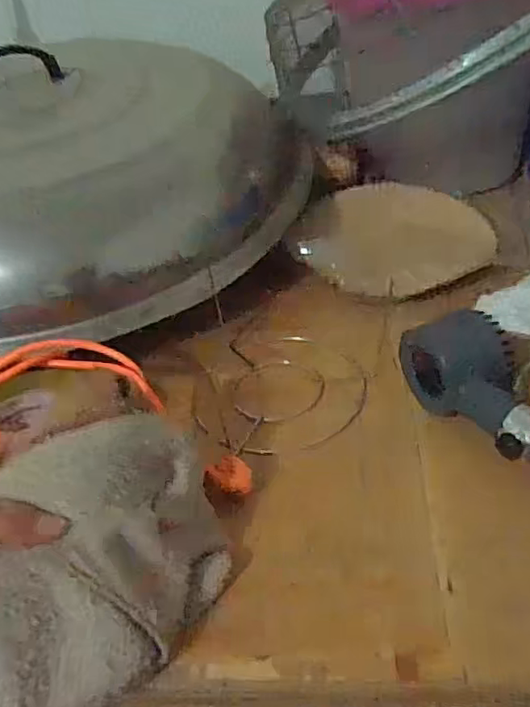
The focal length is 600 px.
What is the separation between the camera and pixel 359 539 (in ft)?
1.29

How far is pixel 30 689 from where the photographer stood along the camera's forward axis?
11.58 inches

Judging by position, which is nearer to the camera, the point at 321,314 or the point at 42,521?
the point at 42,521

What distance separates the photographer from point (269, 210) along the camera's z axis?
24.48 inches

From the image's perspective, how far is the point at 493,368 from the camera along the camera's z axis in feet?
1.44

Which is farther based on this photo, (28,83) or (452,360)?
(28,83)

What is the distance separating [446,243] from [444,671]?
17.30 inches

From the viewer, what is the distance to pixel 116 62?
67.0 centimetres

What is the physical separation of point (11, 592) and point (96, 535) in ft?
0.16

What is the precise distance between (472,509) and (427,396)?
0.338 feet

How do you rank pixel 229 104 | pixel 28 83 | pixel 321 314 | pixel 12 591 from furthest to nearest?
pixel 229 104 > pixel 28 83 > pixel 321 314 > pixel 12 591

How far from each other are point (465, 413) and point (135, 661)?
282 mm

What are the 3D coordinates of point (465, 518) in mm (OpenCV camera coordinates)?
(132, 110, 386)

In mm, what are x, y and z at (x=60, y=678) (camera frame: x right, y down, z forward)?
(-106, 168, 300)

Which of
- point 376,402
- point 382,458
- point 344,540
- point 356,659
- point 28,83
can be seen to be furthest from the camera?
point 28,83

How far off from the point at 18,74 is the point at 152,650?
0.57m

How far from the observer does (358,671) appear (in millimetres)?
325

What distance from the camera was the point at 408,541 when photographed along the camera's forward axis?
38.6cm

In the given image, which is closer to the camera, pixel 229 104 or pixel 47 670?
pixel 47 670

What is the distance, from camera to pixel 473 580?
355 millimetres

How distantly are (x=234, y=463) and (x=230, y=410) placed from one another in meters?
0.08

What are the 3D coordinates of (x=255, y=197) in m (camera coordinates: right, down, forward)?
(-0.010, -0.158, 0.629)

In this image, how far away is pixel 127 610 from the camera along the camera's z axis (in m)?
0.32
